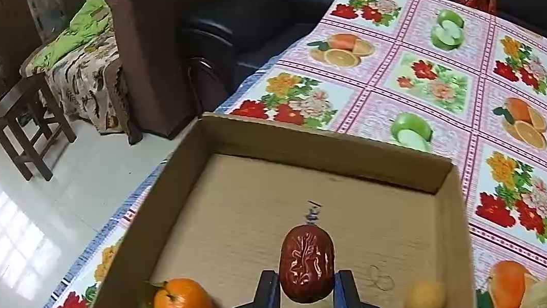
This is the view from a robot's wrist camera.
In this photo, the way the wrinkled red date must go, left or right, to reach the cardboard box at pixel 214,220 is left.
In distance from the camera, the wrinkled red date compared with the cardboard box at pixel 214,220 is closer.
